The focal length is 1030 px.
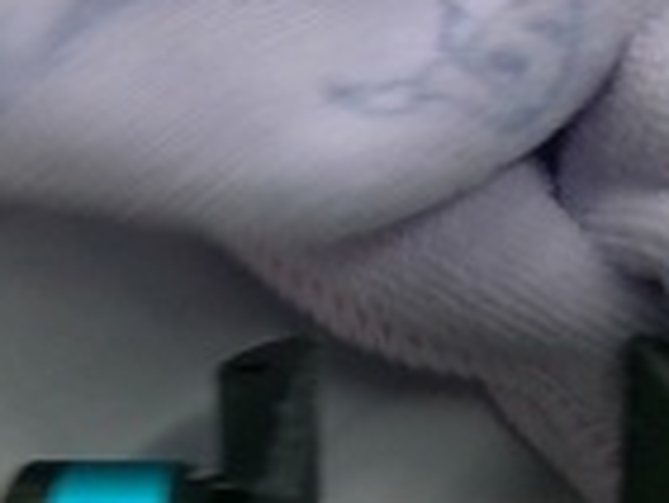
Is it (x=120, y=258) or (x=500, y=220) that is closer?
(x=500, y=220)

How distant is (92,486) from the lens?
77mm

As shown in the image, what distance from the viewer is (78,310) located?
12.3 centimetres

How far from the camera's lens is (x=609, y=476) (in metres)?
0.105

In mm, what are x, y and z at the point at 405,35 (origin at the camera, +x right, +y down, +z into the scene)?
(6, -18, 90)

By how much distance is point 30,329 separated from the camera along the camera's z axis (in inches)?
4.75

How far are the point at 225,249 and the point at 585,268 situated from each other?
1.90 inches

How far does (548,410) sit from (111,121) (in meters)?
0.054

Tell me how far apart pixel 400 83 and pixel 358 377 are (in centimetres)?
4.3

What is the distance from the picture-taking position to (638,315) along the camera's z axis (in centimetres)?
9.3

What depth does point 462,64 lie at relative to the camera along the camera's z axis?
0.089 metres

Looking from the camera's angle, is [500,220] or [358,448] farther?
[358,448]

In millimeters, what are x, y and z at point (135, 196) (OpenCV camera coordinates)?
(-17, -4, 89)

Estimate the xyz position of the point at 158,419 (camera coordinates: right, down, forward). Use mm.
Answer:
(-20, 19, 116)

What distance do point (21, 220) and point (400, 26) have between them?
6.1 centimetres

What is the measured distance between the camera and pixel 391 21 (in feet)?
0.298

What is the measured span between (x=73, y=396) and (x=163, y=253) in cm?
2.2

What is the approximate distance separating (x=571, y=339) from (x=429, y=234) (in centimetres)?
1.6

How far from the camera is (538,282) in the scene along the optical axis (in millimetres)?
92

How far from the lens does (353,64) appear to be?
8.9 centimetres

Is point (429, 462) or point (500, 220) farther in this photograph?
point (429, 462)
